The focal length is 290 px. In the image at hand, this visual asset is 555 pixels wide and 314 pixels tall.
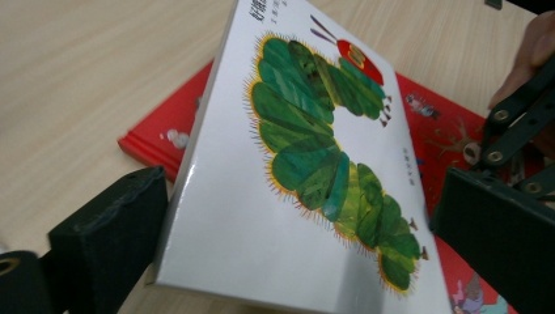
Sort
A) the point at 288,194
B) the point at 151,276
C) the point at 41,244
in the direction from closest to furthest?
1. the point at 151,276
2. the point at 288,194
3. the point at 41,244

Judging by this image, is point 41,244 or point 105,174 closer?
point 41,244

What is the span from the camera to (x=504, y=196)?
0.221ft

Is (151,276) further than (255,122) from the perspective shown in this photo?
No

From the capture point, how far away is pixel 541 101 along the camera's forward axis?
138mm

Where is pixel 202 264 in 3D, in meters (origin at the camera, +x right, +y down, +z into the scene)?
(-0.019, 0.027, 0.071)

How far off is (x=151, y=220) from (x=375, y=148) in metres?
0.119

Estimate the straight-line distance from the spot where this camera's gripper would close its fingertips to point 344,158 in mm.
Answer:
31

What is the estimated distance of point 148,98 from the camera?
184 mm

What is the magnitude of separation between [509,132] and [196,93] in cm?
17.4

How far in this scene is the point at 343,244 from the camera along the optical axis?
0.111 meters

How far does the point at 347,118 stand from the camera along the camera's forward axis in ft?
0.489

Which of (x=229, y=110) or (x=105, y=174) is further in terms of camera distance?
(x=105, y=174)

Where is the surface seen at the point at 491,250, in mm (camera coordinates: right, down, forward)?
(54, 24, 71)

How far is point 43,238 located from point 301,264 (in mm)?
125

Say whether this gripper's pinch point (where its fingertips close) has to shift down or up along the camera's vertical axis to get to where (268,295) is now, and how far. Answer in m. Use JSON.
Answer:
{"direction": "down", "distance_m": 0.030}

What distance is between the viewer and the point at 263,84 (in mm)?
115

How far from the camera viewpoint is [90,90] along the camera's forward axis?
17.9 cm

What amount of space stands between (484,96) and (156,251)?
0.979 feet

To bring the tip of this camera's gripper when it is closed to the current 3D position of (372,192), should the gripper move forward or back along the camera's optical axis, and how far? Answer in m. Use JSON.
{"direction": "forward", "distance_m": 0.021}

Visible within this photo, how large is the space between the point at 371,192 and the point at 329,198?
0.093 feet

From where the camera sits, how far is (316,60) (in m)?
0.160

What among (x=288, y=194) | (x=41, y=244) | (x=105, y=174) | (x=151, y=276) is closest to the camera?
(x=151, y=276)

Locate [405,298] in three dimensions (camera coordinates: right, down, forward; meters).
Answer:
(0.053, 0.059, 0.118)

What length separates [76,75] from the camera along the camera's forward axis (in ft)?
0.600

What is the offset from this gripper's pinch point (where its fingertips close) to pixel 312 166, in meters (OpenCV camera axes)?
(0.005, -0.003, 0.006)

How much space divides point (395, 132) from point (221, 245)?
0.464ft
